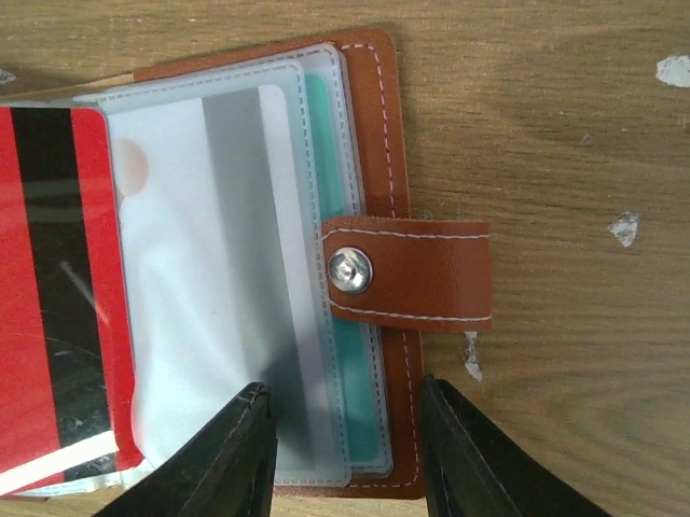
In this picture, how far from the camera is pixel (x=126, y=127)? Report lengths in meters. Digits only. 0.090
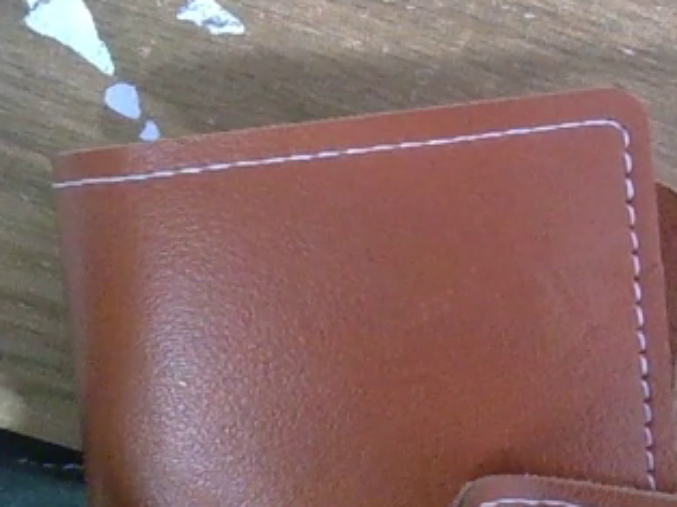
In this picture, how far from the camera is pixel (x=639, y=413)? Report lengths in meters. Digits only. 0.094
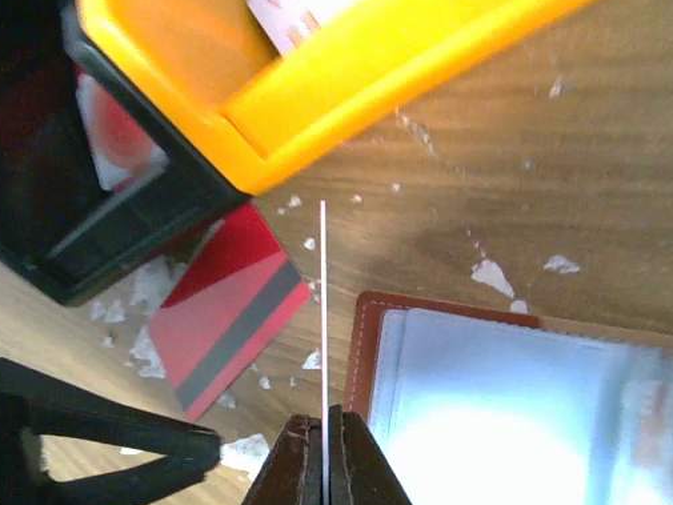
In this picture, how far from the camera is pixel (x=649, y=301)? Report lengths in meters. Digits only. 0.128
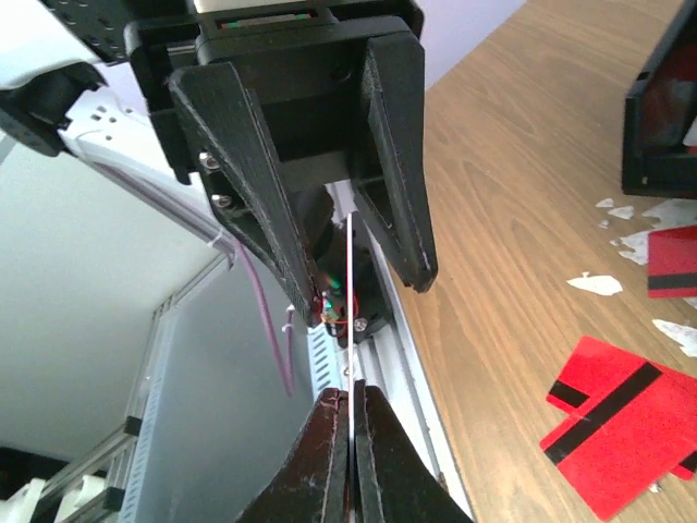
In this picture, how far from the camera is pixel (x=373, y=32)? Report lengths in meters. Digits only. 0.133
